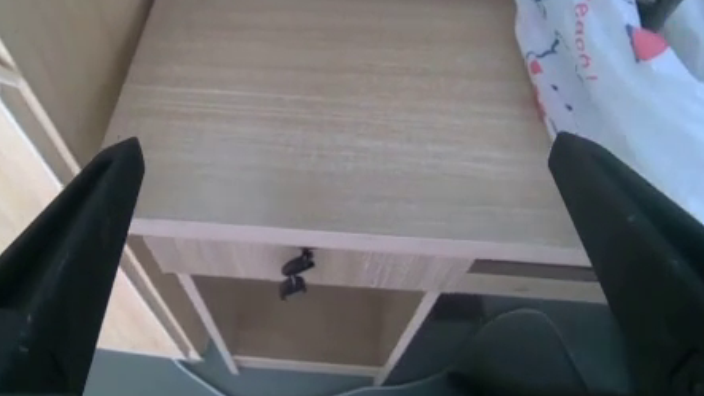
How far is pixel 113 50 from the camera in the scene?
1.480 feet

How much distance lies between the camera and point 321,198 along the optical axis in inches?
15.74

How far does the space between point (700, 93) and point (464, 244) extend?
16.8 cm

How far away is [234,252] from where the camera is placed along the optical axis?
0.45m

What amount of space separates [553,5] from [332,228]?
0.823 ft

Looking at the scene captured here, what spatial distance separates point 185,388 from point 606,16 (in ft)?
2.98

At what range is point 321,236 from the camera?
0.39 meters

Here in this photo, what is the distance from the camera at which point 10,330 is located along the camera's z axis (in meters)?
0.07

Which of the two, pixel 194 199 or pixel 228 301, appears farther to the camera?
pixel 228 301

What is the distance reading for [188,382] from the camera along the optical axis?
0.98m

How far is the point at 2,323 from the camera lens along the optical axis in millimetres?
73

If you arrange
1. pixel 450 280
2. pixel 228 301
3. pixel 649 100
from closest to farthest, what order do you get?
pixel 649 100, pixel 450 280, pixel 228 301

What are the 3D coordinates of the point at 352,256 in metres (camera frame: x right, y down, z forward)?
(-0.002, 0.050, 0.456)

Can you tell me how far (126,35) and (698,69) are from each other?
505 mm

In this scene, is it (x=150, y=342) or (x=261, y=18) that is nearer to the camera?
(x=261, y=18)

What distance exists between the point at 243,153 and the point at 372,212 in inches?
4.41

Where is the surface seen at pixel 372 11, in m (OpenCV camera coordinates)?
(0.019, -0.182, 0.514)

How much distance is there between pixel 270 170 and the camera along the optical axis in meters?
0.41

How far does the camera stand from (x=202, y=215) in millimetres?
381

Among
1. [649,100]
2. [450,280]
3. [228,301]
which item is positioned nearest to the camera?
[649,100]

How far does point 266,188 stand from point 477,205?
160 millimetres

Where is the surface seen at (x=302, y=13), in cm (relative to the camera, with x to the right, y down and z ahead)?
(-4.9, -17.9, 50.5)

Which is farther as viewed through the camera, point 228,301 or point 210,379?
point 210,379
